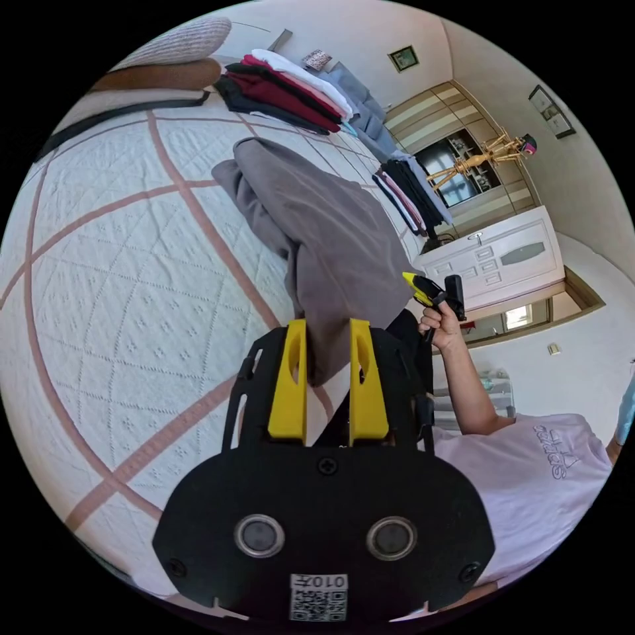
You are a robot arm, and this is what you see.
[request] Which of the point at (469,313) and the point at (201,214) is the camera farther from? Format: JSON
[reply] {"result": "point at (469,313)"}
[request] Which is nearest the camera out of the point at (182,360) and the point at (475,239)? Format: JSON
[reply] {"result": "point at (182,360)"}
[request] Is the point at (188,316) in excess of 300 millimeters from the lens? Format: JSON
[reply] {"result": false}
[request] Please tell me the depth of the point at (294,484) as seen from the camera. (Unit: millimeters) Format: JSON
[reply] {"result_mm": 41}
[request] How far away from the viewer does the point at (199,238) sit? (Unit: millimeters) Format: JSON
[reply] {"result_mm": 139}
